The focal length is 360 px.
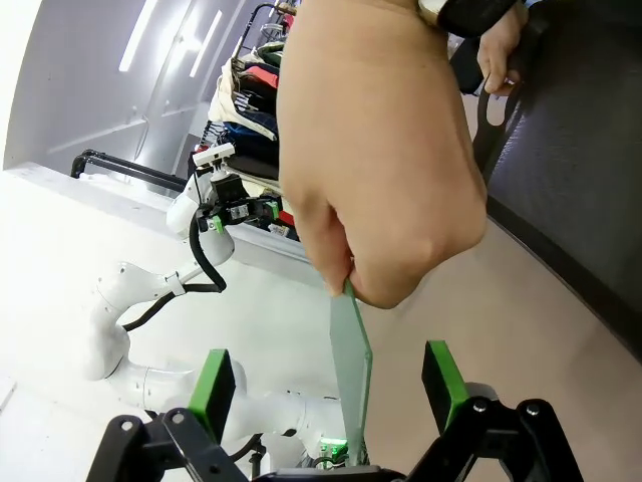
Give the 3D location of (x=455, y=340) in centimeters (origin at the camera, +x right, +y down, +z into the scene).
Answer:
(18.0, 12.3, 45.2)

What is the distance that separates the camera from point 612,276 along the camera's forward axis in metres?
0.24

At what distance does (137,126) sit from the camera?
3.49 meters

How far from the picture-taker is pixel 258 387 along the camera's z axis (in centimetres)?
210.0

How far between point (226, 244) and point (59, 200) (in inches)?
56.82

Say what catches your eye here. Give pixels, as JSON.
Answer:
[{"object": "board", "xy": [351, 373]}]

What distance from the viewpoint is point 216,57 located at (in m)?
5.46

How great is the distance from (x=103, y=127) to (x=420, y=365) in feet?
10.65

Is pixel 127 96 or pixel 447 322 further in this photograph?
pixel 127 96

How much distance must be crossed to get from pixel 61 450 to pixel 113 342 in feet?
7.64

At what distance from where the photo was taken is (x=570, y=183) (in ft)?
1.00

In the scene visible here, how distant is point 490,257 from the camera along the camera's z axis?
44.2cm

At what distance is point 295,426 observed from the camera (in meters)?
0.81

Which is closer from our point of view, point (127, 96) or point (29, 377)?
point (29, 377)

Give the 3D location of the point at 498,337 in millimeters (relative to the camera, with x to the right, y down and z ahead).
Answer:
(206, 103, 379)

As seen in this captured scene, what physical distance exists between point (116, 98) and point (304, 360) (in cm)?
273.3

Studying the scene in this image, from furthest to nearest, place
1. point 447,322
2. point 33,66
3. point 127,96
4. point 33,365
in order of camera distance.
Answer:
point 127,96
point 33,365
point 33,66
point 447,322

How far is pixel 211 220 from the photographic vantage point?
0.58m
